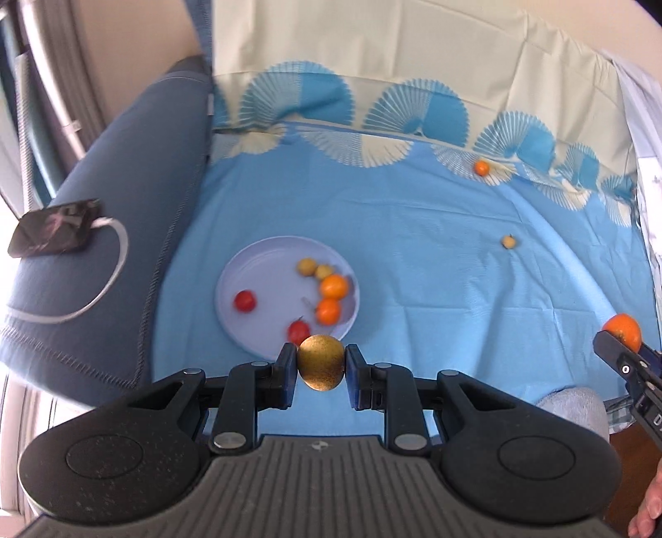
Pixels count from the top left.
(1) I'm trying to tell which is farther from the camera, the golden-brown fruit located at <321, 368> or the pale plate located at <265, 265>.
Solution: the pale plate
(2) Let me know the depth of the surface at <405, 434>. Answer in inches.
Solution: 2.5 in
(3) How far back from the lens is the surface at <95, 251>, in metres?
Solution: 0.279 m
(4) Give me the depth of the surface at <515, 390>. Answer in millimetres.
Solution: 372 mm
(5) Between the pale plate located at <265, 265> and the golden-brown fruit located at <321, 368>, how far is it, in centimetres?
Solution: 33.5 cm
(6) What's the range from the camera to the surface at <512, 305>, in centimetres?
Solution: 45.0 cm
